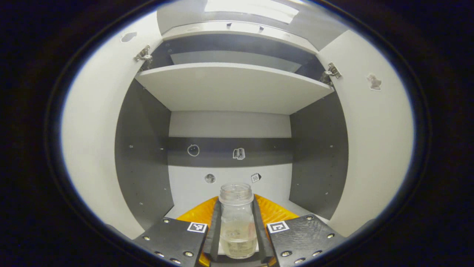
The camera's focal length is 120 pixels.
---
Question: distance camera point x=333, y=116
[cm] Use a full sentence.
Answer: From the viewpoint of this photo, point x=333, y=116 is 25.4 cm away.

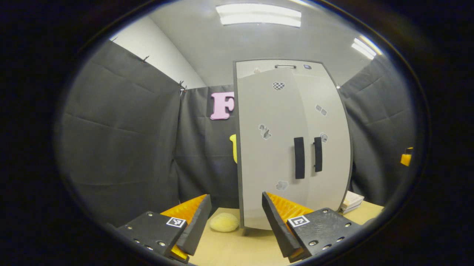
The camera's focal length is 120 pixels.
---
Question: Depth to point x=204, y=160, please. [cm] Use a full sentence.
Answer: The distance from the camera to point x=204, y=160 is 78.5 cm.

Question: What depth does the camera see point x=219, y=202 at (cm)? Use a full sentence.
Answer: The depth of point x=219, y=202 is 71.2 cm.

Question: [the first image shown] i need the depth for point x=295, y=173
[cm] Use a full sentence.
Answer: The distance from the camera to point x=295, y=173 comes out to 43.9 cm.

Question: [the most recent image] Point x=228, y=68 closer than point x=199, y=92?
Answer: no

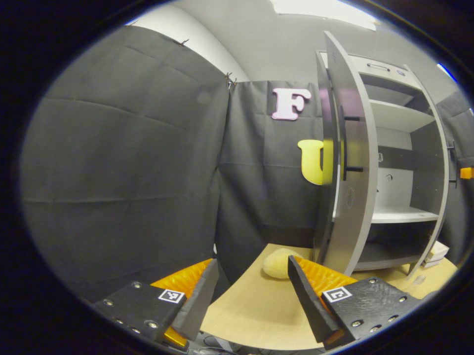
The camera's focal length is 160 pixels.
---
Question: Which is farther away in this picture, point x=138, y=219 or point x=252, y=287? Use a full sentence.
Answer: Checking point x=138, y=219 against point x=252, y=287, the farther from the camera turns out to be point x=138, y=219.

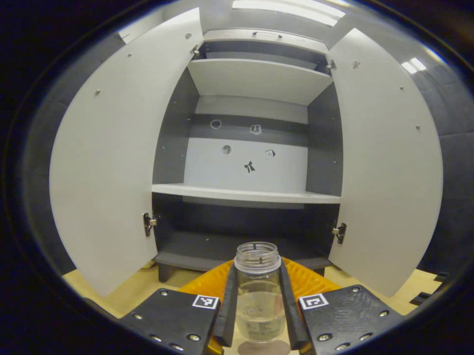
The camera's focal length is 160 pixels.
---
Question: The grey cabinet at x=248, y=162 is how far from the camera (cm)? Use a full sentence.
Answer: The distance between the lens and the grey cabinet at x=248, y=162 is 64.0 cm.

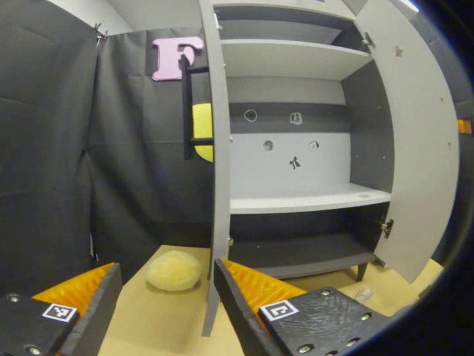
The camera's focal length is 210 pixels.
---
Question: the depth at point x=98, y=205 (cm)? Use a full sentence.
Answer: The distance from the camera to point x=98, y=205 is 88.5 cm.

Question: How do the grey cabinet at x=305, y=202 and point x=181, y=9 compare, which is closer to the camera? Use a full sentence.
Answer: Of the grey cabinet at x=305, y=202 and point x=181, y=9, nearest the camera position is the grey cabinet at x=305, y=202.

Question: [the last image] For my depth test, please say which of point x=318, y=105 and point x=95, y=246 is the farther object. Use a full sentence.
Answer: Comparing point x=95, y=246 and point x=318, y=105, the more distant object is point x=95, y=246.

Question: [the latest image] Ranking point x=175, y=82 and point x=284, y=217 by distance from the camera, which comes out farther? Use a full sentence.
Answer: Of point x=175, y=82 and point x=284, y=217, the one with the larger depth is point x=175, y=82.

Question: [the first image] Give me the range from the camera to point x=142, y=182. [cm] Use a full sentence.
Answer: Relative to the camera, point x=142, y=182 sits at a depth of 20.6 cm.

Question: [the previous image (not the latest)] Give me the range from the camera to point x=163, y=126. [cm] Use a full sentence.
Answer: The distance between the lens and point x=163, y=126 is 38.5 cm.

